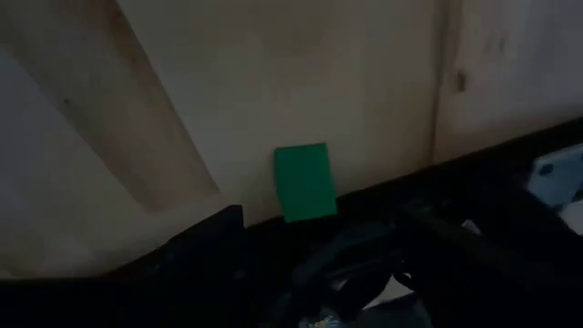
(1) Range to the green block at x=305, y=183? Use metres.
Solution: 0.17 m
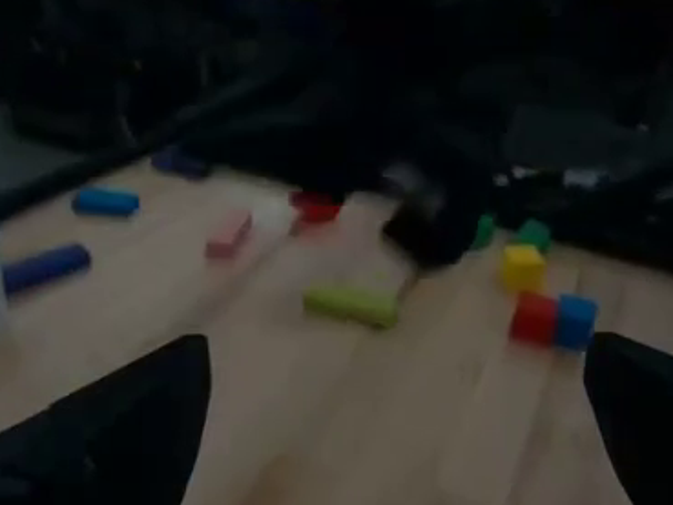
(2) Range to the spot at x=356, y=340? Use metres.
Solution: 0.47 m
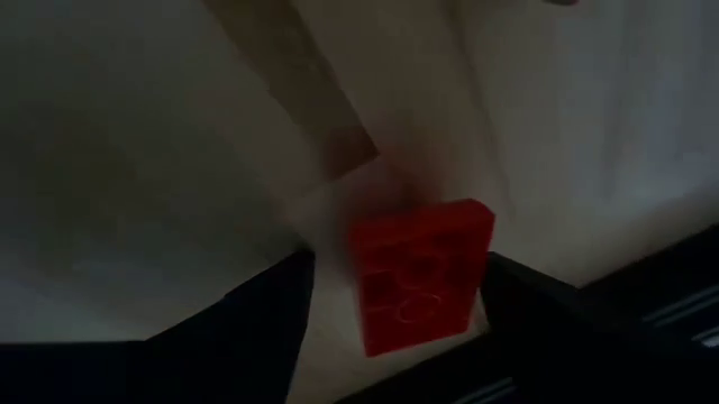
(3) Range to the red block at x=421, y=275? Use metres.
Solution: 0.09 m
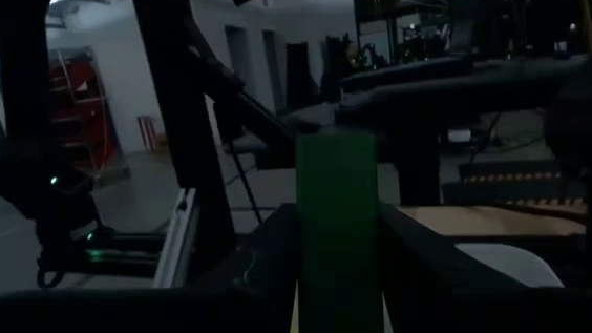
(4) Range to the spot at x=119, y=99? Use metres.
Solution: 4.56 m
